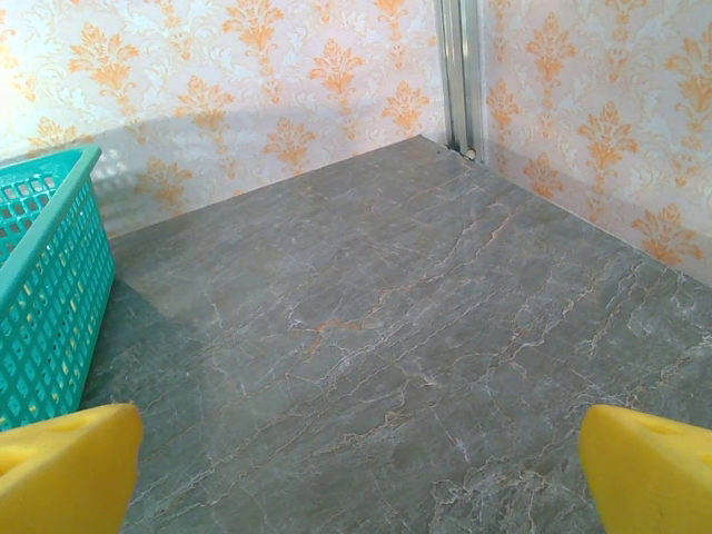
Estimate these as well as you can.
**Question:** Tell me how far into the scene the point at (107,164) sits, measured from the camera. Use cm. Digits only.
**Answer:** 43.5

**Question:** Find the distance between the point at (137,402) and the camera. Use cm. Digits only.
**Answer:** 25.7

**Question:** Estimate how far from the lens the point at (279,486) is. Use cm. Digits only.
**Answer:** 19.7

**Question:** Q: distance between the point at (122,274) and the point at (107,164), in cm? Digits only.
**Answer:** 12.8

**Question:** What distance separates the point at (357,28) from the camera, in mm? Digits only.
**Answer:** 452

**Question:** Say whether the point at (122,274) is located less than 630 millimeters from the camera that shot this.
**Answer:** Yes.

